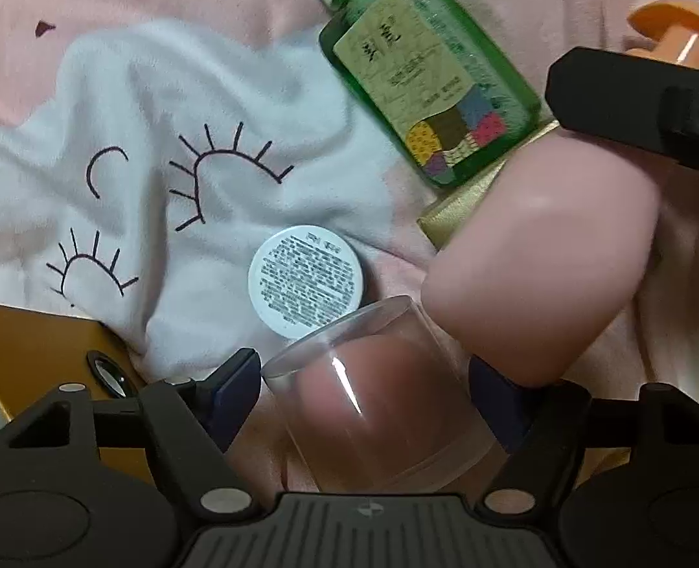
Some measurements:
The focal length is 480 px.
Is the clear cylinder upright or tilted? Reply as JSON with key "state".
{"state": "tilted"}
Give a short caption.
A black gripper reaches over assorted items on pale patterned fabric.
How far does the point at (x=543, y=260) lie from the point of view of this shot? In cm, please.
8.5 cm
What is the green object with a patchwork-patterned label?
It is a green bottle.
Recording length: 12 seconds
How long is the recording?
12 seconds
